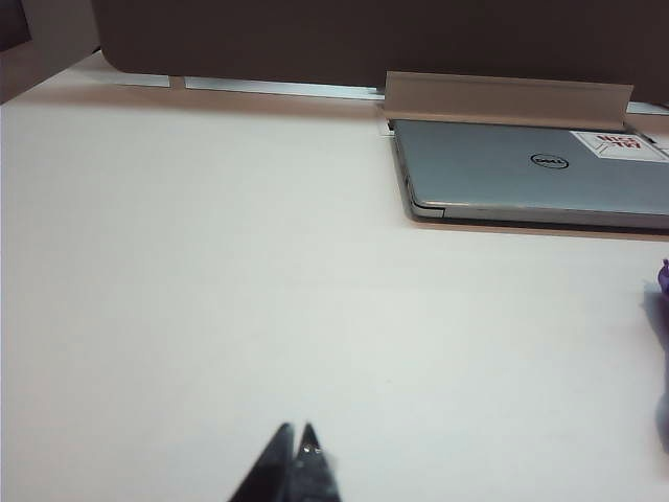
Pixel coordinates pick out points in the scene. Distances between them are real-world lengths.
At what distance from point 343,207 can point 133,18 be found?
1.512 ft

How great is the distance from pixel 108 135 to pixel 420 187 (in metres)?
0.380

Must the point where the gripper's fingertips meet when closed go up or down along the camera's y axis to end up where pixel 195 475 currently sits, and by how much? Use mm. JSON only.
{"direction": "down", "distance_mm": 69}

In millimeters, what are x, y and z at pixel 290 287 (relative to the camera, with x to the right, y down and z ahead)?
(-39, 26, 350)

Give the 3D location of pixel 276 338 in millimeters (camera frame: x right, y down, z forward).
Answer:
(-43, 56, 306)

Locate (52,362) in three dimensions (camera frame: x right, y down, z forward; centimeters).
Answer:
(-17.0, 6.5, 28.0)

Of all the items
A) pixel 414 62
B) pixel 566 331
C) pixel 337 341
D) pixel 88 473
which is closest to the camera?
pixel 88 473

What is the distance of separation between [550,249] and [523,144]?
199 mm

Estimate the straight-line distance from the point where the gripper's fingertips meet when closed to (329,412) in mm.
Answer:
174

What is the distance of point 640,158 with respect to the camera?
551 millimetres

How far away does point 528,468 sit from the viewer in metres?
0.241

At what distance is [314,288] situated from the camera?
350mm

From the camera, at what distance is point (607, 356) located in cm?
31.0

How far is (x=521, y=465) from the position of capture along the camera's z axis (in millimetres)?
242

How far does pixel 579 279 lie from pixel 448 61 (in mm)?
448

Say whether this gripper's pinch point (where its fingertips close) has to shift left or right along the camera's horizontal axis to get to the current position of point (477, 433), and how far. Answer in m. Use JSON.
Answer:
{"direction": "right", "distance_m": 0.081}

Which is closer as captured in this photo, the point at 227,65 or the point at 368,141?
the point at 368,141

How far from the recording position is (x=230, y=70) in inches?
28.06

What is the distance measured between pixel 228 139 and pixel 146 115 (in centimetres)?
13.7

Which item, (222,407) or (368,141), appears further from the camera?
(368,141)

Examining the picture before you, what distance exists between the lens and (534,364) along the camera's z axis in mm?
300

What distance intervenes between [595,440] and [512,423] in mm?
43

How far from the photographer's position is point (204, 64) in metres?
0.707

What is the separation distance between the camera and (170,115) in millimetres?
636

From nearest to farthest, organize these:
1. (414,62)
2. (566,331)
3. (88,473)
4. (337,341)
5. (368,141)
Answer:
(88,473) → (337,341) → (566,331) → (368,141) → (414,62)

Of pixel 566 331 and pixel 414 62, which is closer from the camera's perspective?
pixel 566 331

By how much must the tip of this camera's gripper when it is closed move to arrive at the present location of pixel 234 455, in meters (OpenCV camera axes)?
(-0.045, 0.063, 0.143)
